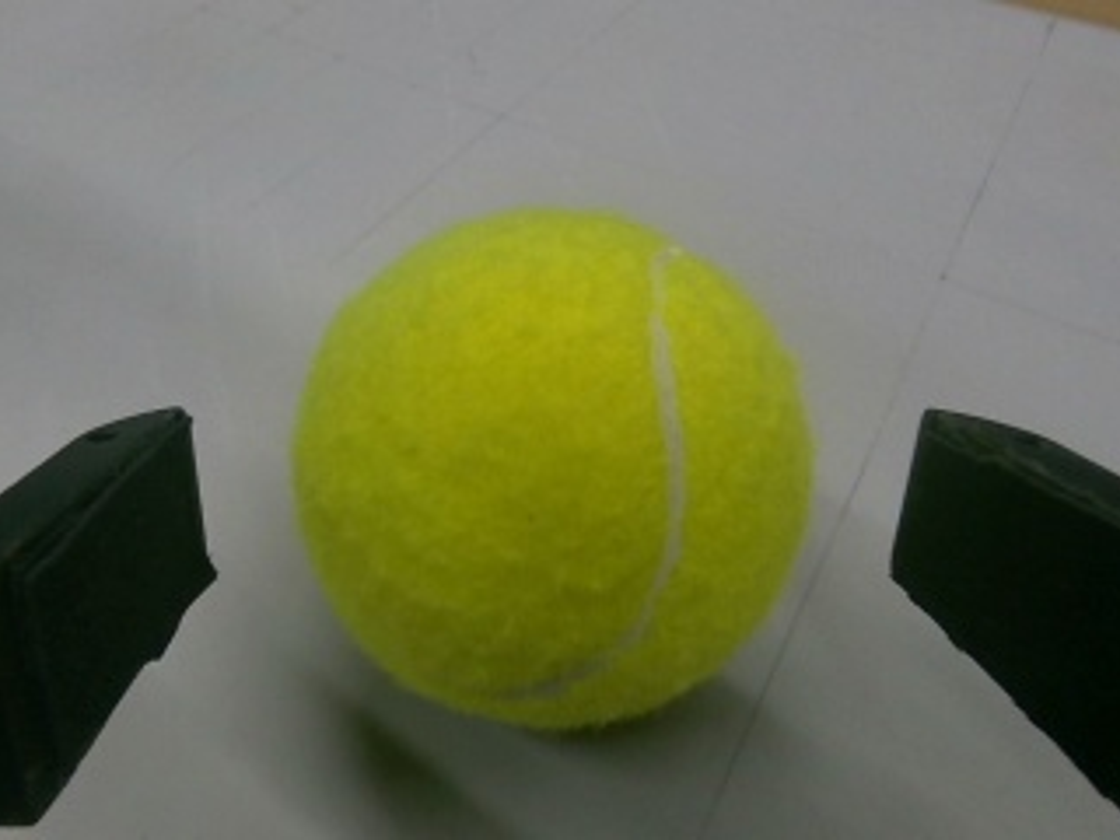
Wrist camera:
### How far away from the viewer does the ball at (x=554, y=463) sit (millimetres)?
71 millimetres

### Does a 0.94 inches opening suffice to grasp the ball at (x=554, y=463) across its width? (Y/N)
N

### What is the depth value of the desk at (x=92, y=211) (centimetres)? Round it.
19 centimetres

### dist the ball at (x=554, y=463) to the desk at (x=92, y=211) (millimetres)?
164 millimetres

